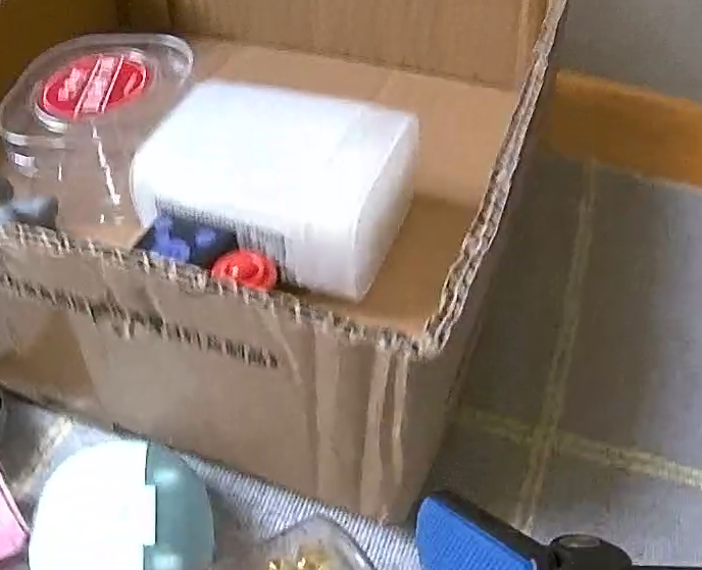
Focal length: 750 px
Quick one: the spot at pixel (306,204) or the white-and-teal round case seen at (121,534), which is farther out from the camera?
the spot at pixel (306,204)
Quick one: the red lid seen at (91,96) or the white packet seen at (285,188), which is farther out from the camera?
the red lid
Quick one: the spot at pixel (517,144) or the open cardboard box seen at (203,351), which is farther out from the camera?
the spot at pixel (517,144)
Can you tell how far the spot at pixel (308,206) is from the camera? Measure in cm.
roughly 22.8cm
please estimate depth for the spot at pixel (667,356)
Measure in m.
roughly 0.264m
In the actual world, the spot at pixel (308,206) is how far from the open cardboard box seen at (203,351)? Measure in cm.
roughly 6.5cm
